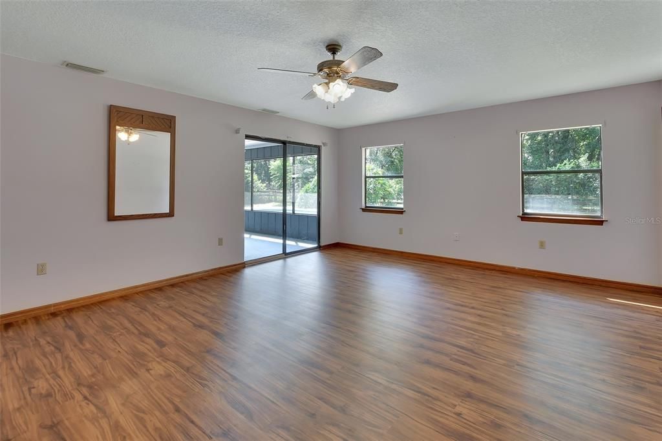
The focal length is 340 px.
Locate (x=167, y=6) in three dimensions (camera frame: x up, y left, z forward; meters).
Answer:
(1.49, 1.13, 2.33)

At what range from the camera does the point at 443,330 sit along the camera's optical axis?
2906mm

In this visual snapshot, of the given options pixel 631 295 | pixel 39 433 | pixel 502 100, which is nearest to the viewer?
pixel 39 433

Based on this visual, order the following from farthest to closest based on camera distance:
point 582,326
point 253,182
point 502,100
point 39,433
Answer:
point 253,182 → point 502,100 → point 582,326 → point 39,433

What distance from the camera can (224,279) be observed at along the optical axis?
4.60 m

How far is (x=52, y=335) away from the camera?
112 inches

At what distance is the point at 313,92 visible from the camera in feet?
10.4

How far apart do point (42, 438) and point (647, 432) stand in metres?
2.99

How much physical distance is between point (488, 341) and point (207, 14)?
3264 millimetres

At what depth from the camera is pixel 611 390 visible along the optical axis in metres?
2.02

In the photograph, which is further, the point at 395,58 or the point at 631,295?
the point at 631,295

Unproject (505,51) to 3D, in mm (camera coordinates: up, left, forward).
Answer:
(1527, -1573, 3035)

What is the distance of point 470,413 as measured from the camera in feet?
6.00

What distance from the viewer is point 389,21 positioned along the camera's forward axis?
2.50m

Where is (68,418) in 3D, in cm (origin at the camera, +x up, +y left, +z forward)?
(-106, 141, 180)

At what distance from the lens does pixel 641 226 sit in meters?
4.04

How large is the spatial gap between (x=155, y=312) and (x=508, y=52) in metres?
4.17

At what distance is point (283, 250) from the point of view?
6.19 meters

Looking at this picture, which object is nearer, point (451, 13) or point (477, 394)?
point (477, 394)

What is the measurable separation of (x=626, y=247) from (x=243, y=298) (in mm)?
4662

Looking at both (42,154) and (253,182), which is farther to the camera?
(253,182)

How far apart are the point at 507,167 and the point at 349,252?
3.08 metres

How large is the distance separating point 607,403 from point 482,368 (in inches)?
25.8
